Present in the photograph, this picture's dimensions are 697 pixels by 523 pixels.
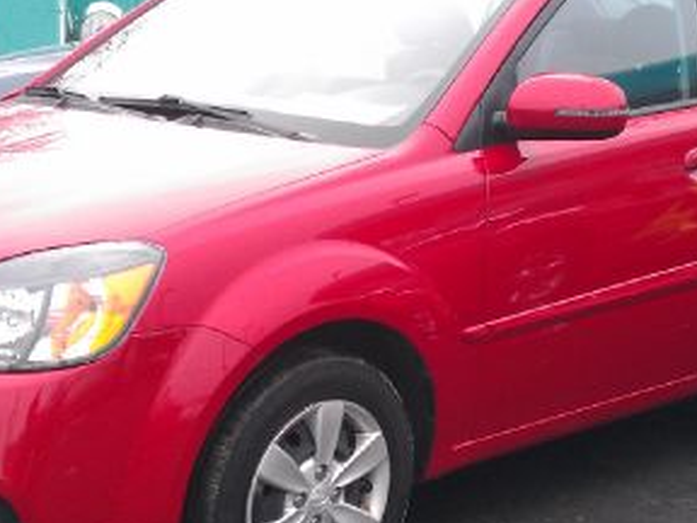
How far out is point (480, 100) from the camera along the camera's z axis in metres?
3.94

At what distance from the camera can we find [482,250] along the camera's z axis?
384 cm

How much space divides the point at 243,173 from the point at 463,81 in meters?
0.69

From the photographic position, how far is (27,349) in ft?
10.2

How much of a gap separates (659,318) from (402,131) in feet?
3.37

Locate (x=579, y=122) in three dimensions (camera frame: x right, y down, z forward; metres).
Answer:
(0.56, -0.34, 3.82)

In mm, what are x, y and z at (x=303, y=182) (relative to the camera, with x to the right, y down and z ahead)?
(-101, -178, 3574)

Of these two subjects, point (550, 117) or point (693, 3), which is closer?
point (550, 117)

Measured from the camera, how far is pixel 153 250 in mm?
3257

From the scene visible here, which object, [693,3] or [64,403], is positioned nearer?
[64,403]

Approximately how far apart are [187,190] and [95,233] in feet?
0.93

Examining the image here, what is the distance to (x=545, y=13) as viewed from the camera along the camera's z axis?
4158 millimetres

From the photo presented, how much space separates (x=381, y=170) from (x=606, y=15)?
3.36 ft

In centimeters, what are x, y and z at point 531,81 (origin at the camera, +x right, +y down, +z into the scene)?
(45, -44, 387)

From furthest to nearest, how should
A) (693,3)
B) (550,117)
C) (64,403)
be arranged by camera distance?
(693,3), (550,117), (64,403)

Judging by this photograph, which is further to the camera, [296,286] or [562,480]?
[562,480]

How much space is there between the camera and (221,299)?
3.30 meters

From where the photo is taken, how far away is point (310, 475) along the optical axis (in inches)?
139

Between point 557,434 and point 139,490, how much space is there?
143 centimetres

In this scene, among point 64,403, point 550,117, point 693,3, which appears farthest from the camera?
point 693,3

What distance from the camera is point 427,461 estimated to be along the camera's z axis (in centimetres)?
390

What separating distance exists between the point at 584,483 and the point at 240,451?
65.5 inches

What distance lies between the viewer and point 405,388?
380 centimetres
